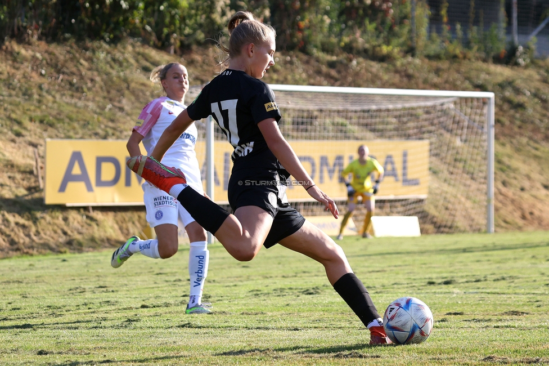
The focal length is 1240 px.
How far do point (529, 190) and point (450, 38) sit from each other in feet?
40.2

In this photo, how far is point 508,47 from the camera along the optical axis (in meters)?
49.0

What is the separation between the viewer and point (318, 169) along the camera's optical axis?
93.4 feet

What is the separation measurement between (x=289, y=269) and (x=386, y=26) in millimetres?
29474

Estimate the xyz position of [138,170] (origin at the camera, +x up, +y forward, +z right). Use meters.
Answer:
(0.07, 6.84, -0.75)

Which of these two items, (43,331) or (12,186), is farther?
(12,186)

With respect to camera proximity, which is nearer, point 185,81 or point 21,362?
point 21,362

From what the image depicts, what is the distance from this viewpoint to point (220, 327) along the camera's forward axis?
831 centimetres

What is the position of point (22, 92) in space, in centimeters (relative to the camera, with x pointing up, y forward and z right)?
(212, 2916, -590)

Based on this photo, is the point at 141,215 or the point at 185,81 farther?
the point at 141,215

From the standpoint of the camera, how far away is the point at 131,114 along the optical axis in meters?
30.6

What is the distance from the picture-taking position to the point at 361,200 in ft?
95.7

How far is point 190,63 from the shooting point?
36.4 metres

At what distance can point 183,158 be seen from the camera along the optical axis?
10383 millimetres

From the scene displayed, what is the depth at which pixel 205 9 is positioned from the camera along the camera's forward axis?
36.0 meters

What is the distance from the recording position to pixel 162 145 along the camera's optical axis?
7.46 metres

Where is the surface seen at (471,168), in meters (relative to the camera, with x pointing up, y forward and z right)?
(0.45, 37.28, 5.91)

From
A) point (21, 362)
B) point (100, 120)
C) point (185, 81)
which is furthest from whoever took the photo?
point (100, 120)

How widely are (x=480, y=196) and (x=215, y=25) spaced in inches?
366

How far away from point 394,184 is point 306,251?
23618 mm

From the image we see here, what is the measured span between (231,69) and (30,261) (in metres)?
13.5

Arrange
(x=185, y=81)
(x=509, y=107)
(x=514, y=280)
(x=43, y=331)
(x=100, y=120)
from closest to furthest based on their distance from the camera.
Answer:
(x=43, y=331) → (x=185, y=81) → (x=514, y=280) → (x=100, y=120) → (x=509, y=107)

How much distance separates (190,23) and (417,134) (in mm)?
7464
